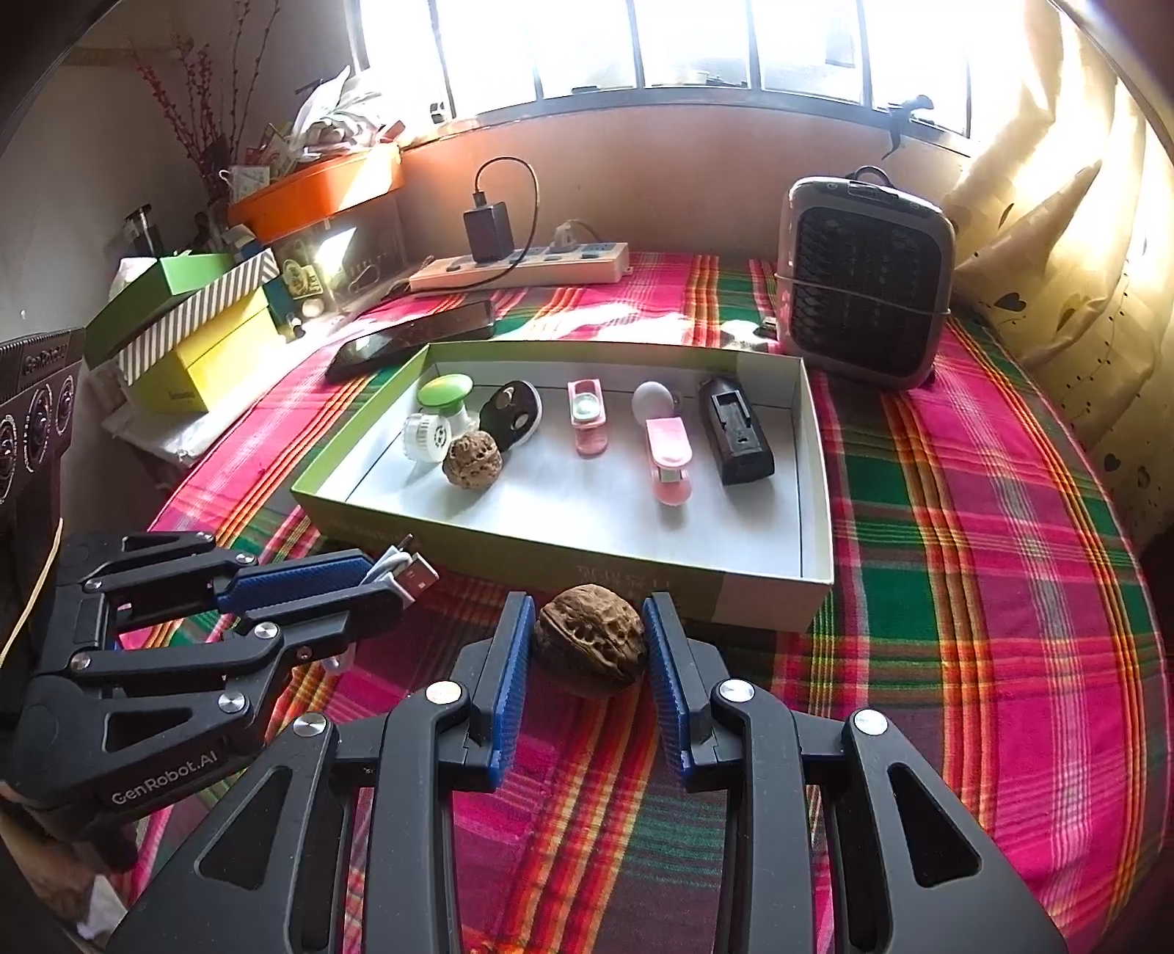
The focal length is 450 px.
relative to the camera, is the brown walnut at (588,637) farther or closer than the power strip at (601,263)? closer
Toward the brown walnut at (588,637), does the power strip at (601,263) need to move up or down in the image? down
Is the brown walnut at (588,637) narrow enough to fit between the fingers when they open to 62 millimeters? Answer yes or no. yes
